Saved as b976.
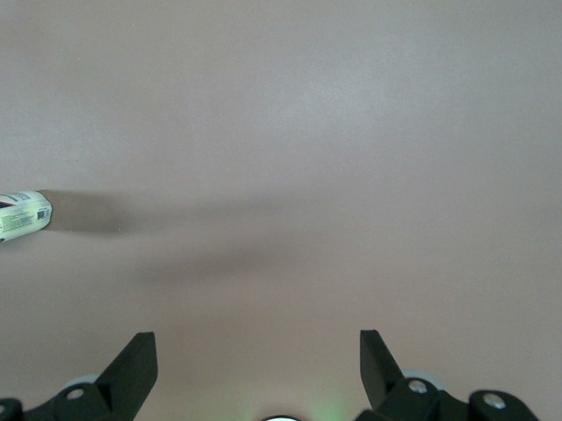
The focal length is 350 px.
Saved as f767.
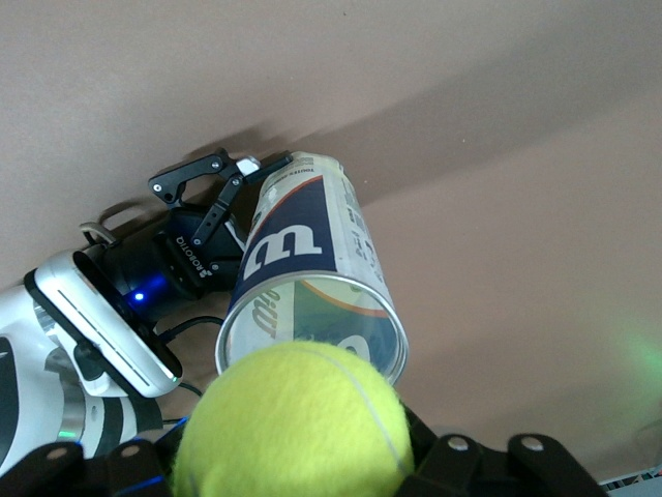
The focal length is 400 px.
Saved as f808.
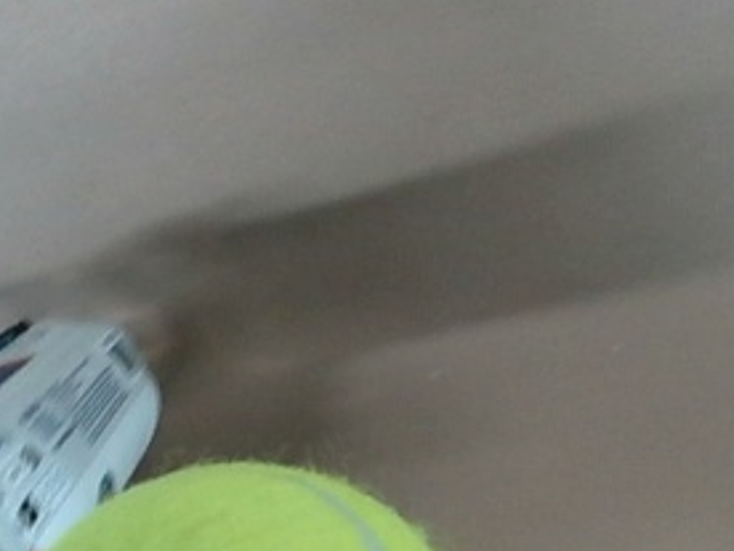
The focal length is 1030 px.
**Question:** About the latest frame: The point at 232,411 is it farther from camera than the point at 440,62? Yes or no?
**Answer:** Yes.

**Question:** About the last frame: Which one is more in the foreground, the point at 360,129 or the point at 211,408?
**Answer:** point at 360,129

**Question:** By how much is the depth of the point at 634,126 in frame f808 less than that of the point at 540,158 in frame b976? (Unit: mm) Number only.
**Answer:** 133

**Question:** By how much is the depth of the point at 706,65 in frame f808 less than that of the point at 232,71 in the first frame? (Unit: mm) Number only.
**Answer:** 134

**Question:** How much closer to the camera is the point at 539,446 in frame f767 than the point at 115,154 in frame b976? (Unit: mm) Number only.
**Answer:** 493

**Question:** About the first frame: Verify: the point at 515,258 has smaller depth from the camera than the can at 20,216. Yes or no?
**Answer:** No.

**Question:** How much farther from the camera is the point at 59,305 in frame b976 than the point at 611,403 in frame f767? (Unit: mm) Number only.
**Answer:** 115

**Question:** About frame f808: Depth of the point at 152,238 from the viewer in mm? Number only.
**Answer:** 518

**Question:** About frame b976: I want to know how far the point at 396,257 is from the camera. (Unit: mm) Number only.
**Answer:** 621

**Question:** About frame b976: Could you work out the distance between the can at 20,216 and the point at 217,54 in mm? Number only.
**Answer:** 395

